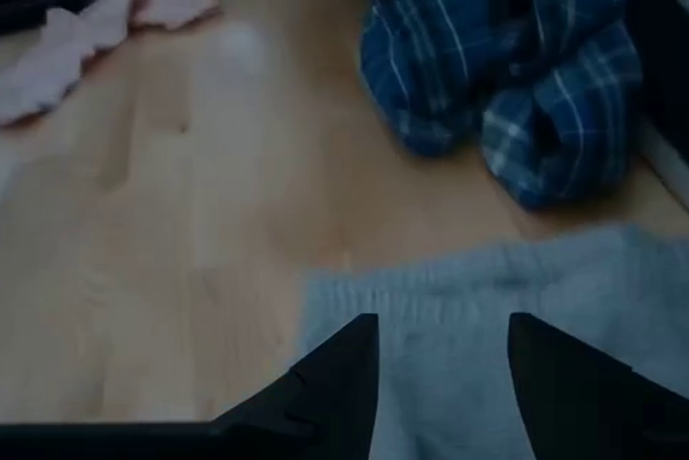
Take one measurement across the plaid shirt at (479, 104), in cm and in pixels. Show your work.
True size ≈ 13.3 cm
Edges: (379, 104), (629, 104)
Apparent size = 629 − 379 = 250 px
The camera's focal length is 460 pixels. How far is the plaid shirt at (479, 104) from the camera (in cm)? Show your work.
Depth = focal length × true size ÷ apparent size = 460 × 13.3 ÷ 250 = 24.5 cm
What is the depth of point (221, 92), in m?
0.34
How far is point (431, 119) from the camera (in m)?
0.26
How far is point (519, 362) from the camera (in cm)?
9.7
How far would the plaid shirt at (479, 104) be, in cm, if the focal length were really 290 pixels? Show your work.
Depth = focal length × true size ÷ apparent size = 290 × 13.3 ÷ 250 = 15.4 cm
